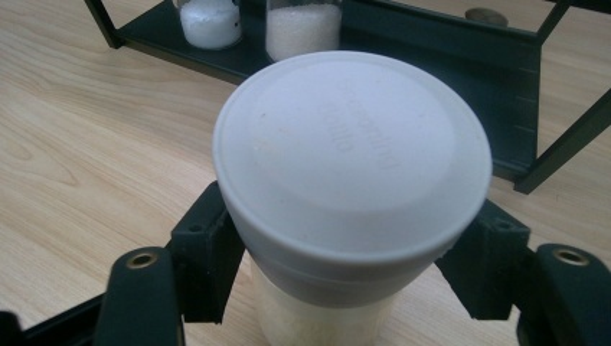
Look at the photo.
Of the white-lidded jar at (353, 179) and the point at (509, 150), the one with the larger depth is the point at (509, 150).
In the real scene, the white-lidded jar at (353, 179) and the point at (58, 167) are separated by 236 mm, point to point.
Relative to the camera, the point at (541, 219) is deeper than the point at (352, 113) by 130 mm.
The camera is separated from the point at (58, 167) by 213 mm.
For the point at (283, 46) versus the point at (476, 165), the deeper object is the point at (283, 46).
The camera is separated from the point at (166, 144) by 229 mm.
The direct distance between the point at (166, 144) and the point at (352, 113) works out to 195 mm.
